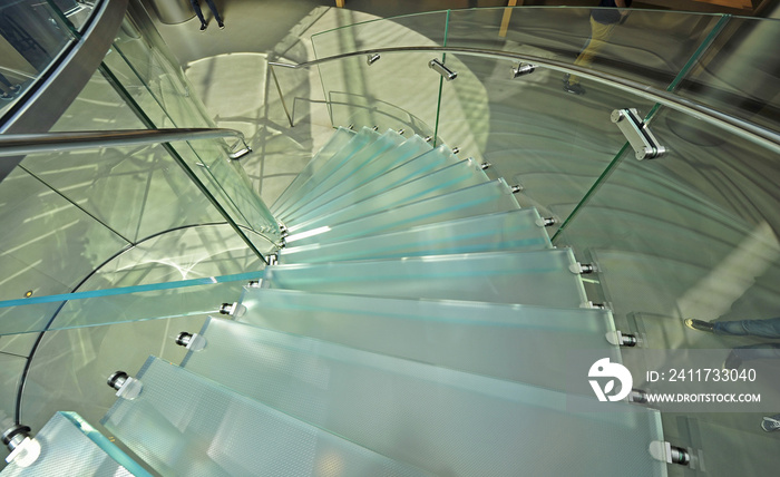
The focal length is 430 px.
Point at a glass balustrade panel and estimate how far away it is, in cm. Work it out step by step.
Location: (588, 39)
Opposite edges: (448, 28), (715, 32)
Apparent span = √((715 - 448)² + (32 - 28)²) = 267 px
True span ≈ 126.0 cm
Depth = focal length · true span / apparent span = 430 · 126.0 / 267 = 202.9 cm
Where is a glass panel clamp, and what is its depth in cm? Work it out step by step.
Location: (637, 134)
Opposite edges: (616, 109), (656, 157)
Apparent span = √((656 - 616)² + (157 - 109)²) = 62 px
True span ≈ 20.2 cm
Depth = focal length · true span / apparent span = 430 · 20.2 / 62 = 140.1 cm
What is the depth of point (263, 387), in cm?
141.8
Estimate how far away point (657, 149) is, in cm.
135.3
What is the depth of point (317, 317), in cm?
174.0
